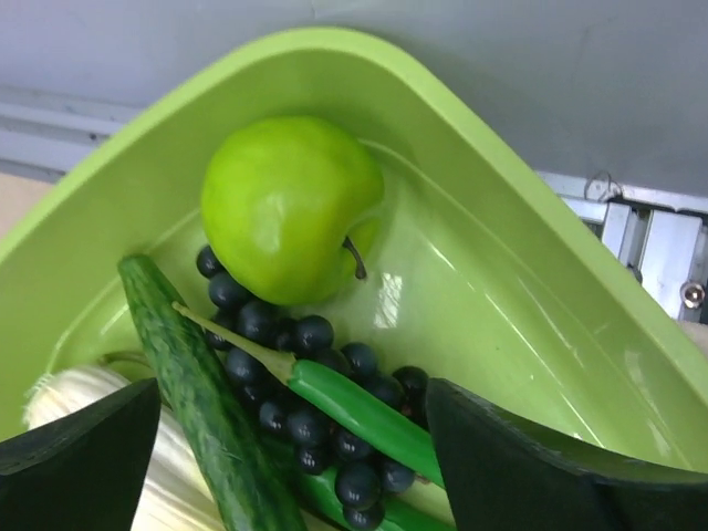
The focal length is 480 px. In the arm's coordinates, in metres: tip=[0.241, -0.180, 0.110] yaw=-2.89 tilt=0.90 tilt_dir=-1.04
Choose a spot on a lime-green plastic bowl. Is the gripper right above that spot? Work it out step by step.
Lime-green plastic bowl: at (497, 301)
Spot straight below the gripper: (323, 378)
Error right in the image: about 0.067 m
Error up in the image: about 0.030 m
Image right, in the arm's axes = (cos(yaw), sin(yaw)) = (cos(-2.89), sin(-2.89)) = (-0.969, -0.249)
Image up, in the arm's axes = (-sin(yaw), cos(yaw)) = (0.249, -0.969)
Move = error right * image right + error up * image up = 0.067 * (-0.969, -0.249) + 0.030 * (0.249, -0.969) = (-0.057, -0.046) m
New position = tip + move = (0.241, -0.180) + (-0.057, -0.046) = (0.184, -0.226) m
Length of the move = sqrt((-0.057)^2 + (-0.046)^2) = 0.073 m
Lined up (within 0.02 m)? 0.073 >= 0.02, so no
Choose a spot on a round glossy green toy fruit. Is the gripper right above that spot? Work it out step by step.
Round glossy green toy fruit: at (292, 187)
Spot straight below the gripper: (323, 378)
Error right in the image: about -0.009 m
Error up in the image: about 0.070 m
Image right, in the arm's axes = (cos(yaw), sin(yaw)) = (cos(-2.89), sin(-2.89)) = (-0.969, -0.249)
Image up, in the arm's axes = (-sin(yaw), cos(yaw)) = (0.249, -0.969)
Move = error right * image right + error up * image up = -0.009 * (-0.969, -0.249) + 0.070 * (0.249, -0.969) = (0.026, -0.066) m
New position = tip + move = (0.241, -0.180) + (0.026, -0.066) = (0.267, -0.246) m
Length of the move = sqrt(0.026^2 + (-0.066)^2) = 0.071 m
Lined up (within 0.02 m)? 0.071 >= 0.02, so no
